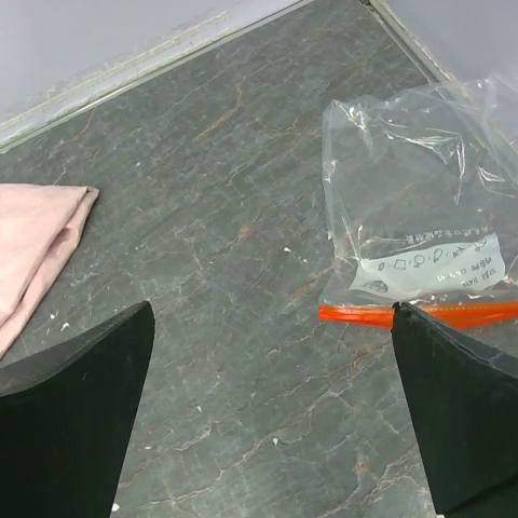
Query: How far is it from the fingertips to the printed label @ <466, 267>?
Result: 25.4 cm
